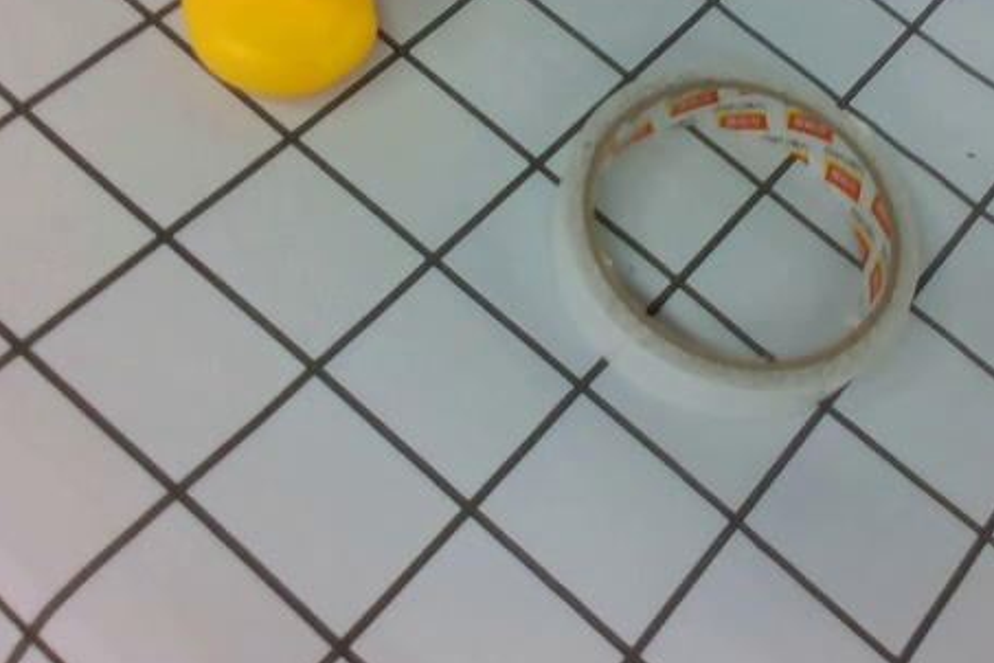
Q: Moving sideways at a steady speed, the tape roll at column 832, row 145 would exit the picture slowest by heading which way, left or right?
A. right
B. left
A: B
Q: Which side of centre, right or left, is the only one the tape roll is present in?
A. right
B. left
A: A
